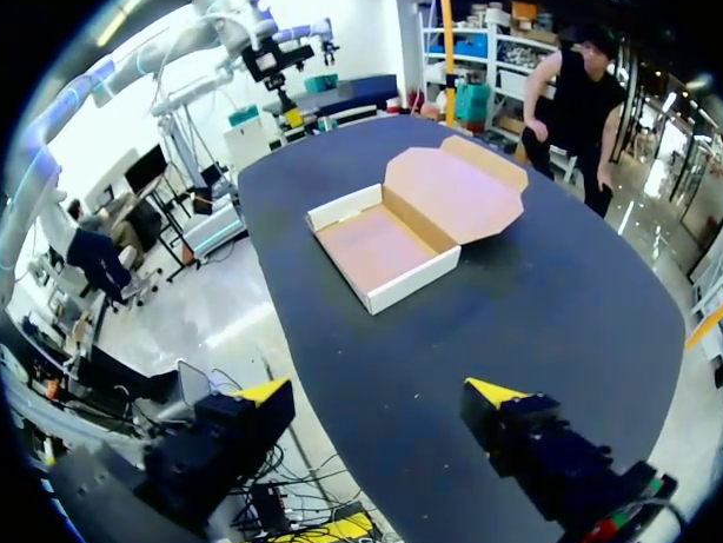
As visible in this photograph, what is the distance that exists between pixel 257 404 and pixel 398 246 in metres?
0.321

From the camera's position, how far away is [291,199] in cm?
51.6

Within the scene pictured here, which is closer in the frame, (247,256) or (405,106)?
(247,256)

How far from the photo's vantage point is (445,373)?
24.5 centimetres

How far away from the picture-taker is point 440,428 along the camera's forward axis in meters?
0.207

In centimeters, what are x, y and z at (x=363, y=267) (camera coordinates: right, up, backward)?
(0.3, 0.5, -35.6)

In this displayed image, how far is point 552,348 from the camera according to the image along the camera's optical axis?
233 millimetres

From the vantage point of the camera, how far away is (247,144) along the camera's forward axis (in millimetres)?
2384

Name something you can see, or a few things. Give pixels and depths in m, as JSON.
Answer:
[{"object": "box", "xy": [387, 249], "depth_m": 0.374}]

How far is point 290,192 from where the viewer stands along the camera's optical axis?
0.540 meters

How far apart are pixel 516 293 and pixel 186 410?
1.115m

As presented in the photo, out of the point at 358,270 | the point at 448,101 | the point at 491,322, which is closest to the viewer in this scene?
the point at 491,322

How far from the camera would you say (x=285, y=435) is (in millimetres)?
769

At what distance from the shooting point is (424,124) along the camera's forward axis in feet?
2.500

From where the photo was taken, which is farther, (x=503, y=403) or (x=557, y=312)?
(x=557, y=312)

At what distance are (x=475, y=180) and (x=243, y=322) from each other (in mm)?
1294

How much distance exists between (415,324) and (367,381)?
8.9 centimetres

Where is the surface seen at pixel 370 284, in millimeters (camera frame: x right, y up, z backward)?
(12, -18, -335)
